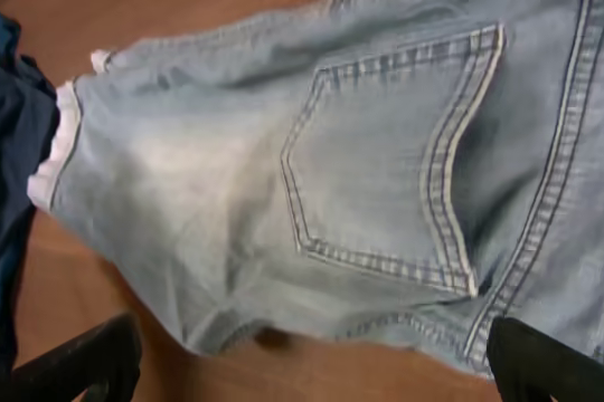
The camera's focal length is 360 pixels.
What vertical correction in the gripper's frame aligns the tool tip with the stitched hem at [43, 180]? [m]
down: 0.076
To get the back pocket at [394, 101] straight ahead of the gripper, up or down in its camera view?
up
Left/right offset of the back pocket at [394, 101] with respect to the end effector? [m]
right: 0.045
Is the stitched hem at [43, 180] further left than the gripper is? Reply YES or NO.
YES
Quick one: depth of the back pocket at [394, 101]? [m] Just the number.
0.229
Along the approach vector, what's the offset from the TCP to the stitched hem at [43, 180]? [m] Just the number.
0.302
